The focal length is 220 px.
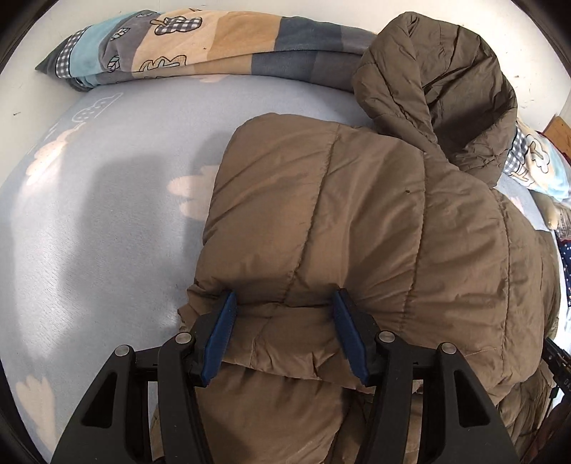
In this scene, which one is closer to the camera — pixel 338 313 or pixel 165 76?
pixel 338 313

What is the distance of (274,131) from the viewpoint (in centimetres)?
13.0

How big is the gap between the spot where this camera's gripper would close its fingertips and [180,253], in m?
0.075

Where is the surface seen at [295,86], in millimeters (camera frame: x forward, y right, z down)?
(303, 20, -255)

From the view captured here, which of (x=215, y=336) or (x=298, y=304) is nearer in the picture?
(x=215, y=336)

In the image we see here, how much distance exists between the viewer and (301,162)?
121 mm

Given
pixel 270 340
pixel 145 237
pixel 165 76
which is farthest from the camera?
pixel 165 76

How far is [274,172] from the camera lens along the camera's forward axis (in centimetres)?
11.8

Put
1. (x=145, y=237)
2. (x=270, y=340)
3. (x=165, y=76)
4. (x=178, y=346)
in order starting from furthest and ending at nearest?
(x=165, y=76) > (x=145, y=237) > (x=270, y=340) > (x=178, y=346)

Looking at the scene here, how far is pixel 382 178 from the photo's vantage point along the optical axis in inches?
4.63

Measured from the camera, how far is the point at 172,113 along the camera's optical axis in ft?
0.762

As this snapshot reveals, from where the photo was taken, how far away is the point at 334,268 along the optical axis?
0.106 metres

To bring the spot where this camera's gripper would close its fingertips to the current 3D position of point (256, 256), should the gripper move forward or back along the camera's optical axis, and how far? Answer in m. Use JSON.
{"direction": "back", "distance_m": 0.026}

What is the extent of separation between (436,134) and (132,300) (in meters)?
0.413

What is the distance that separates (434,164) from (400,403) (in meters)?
0.144

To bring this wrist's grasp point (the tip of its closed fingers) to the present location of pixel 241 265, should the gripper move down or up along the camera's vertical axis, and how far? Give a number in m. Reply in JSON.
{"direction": "up", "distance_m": 0.021}

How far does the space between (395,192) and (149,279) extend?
0.164 meters

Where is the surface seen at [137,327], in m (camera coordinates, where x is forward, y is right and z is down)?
(0.108, -0.093, 0.057)

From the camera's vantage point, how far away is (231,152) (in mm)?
128

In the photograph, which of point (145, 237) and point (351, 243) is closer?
point (351, 243)

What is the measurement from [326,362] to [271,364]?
0.084 feet

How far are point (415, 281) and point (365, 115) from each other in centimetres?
28.3

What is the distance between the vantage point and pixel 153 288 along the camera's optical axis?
0.404 feet

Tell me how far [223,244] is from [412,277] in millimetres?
97

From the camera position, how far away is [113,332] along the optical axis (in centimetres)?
10.3

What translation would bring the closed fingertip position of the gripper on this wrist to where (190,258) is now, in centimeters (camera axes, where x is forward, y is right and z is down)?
(0.7, -6.2, -2.1)

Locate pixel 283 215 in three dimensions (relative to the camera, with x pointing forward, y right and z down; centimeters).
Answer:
(11.0, 0.0, -1.1)
